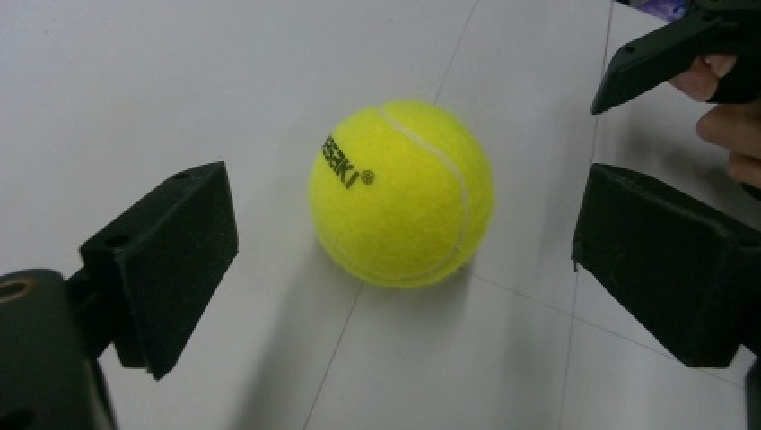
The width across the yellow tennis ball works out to 6.1 centimeters.
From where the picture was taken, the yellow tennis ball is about 11.4 centimeters away.
